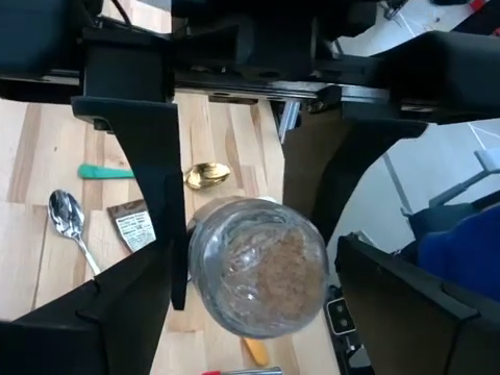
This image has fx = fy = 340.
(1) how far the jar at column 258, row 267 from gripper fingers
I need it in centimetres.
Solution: 2.1 centimetres.
